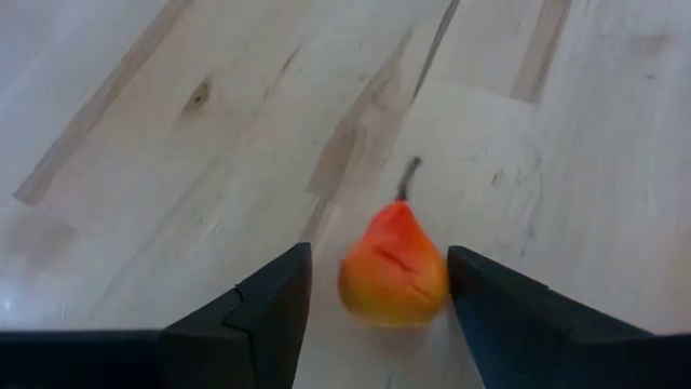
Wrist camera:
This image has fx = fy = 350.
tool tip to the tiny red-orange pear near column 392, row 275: 14 millimetres
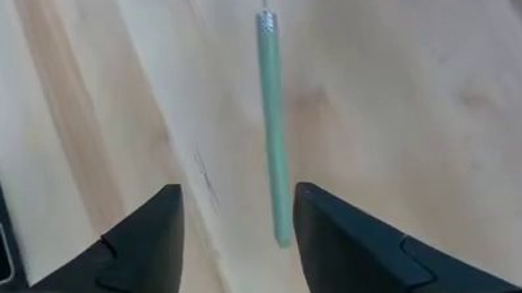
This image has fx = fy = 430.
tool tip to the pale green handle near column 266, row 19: 105 millimetres
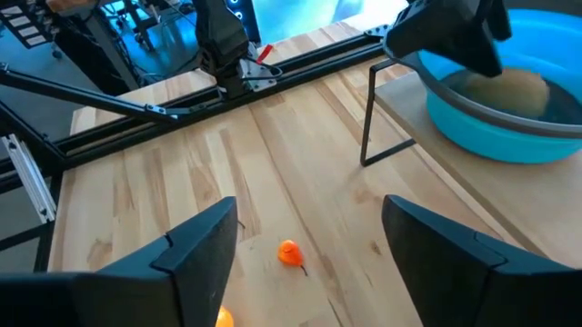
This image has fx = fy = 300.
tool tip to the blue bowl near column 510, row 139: 203 millimetres
